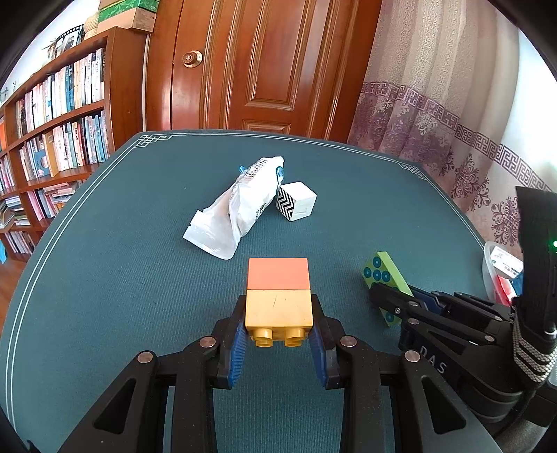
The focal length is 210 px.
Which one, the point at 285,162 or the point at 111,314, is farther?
the point at 285,162

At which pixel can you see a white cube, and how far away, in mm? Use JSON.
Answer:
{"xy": [298, 205], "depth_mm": 223}

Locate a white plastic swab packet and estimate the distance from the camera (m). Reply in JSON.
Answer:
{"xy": [240, 202], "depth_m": 0.176}

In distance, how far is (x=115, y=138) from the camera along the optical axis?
1.555ft

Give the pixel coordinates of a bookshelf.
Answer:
(59,118)

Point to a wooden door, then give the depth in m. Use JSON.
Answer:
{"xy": [265, 66], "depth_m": 0.575}

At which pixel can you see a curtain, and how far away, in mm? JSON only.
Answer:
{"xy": [435, 105], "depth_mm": 366}

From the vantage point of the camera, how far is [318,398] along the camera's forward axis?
0.383 ft

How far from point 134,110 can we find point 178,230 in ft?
2.411

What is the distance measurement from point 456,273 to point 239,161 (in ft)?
1.218

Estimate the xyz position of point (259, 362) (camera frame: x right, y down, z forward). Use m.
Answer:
(-0.014, 0.080, 0.131)

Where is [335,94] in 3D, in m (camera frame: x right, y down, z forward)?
(0.217, -0.593, 0.673)

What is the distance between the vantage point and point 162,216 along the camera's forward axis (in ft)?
0.698

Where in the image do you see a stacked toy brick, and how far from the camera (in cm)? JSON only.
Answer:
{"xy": [279, 296], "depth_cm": 10.1}

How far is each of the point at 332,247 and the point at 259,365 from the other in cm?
13.9

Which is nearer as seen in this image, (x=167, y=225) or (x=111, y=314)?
(x=111, y=314)

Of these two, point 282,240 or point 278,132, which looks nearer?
point 282,240

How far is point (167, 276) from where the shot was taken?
0.165 m

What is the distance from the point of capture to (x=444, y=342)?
8.2 cm

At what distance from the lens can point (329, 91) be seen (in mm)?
663

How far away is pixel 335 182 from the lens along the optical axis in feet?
1.060

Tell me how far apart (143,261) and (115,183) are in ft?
0.587

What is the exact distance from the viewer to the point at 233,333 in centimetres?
8.4
